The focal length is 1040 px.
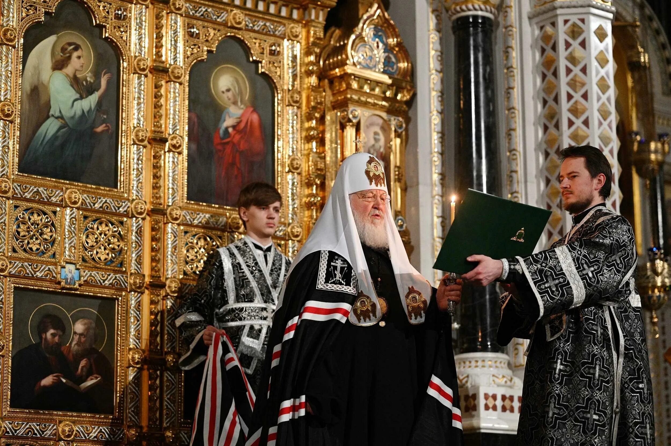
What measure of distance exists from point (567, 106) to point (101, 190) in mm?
3402

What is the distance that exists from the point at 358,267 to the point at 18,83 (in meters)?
2.87

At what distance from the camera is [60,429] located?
20.3ft

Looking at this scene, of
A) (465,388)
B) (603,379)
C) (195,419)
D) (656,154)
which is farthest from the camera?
(656,154)

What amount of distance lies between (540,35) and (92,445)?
4394 millimetres

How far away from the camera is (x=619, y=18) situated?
32.6 feet

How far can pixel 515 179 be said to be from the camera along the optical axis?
7.66 m

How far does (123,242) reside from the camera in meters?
6.76

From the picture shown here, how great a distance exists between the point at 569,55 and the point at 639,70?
2601 mm

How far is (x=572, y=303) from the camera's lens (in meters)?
4.46

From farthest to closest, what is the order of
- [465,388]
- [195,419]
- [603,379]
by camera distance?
[465,388], [195,419], [603,379]

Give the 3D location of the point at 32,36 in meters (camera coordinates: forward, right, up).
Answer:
(6.64, -1.94, 1.19)

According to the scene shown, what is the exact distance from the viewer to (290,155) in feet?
24.7

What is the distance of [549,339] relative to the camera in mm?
4629

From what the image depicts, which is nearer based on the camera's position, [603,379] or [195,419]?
[603,379]

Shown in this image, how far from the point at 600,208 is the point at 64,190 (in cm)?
341

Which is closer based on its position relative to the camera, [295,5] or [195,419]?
[195,419]

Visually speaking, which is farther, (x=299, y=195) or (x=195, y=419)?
(x=299, y=195)

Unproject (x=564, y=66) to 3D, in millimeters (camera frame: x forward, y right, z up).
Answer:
(7660, 1691, 1162)

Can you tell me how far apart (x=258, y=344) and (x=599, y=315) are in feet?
7.66

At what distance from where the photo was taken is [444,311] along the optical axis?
4836mm

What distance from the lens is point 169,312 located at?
268 inches

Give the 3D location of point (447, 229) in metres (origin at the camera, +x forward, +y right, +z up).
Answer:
(7.70, 0.83, -0.05)
